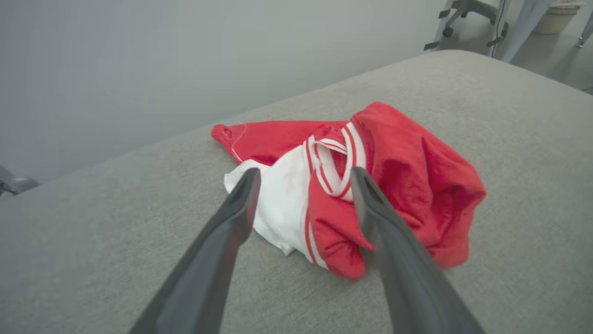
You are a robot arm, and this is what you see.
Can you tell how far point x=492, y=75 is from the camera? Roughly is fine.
40 centimetres
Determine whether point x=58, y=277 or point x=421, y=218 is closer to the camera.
point x=421, y=218
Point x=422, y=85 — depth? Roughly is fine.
37 centimetres
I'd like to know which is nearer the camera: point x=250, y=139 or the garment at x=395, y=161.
the garment at x=395, y=161
